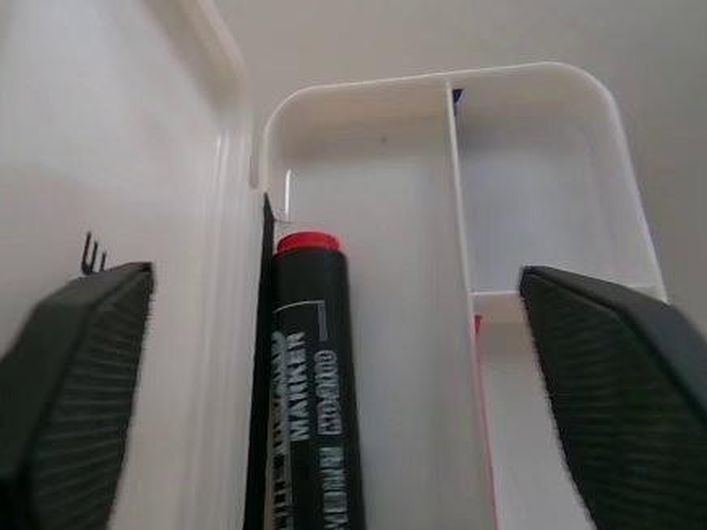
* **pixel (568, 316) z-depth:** 0.090 metres.
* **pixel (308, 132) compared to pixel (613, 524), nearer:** Pixel (613, 524).
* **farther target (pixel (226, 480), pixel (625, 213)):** Pixel (625, 213).
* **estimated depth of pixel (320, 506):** 0.130 metres.
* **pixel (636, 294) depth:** 0.082 metres.
